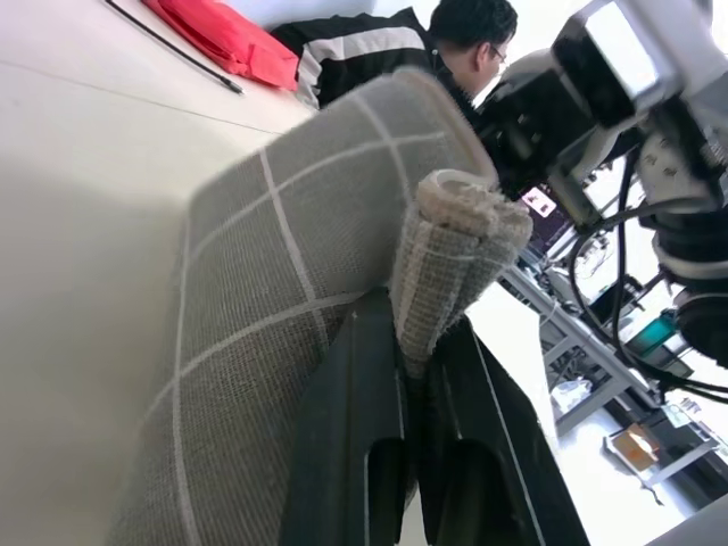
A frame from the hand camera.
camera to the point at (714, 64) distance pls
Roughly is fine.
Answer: ~18 cm
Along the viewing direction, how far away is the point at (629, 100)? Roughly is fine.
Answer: ~17 cm
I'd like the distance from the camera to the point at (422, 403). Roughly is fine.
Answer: ~7 cm
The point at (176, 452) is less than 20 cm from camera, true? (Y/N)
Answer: Y
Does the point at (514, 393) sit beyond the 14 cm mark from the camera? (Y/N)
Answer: N
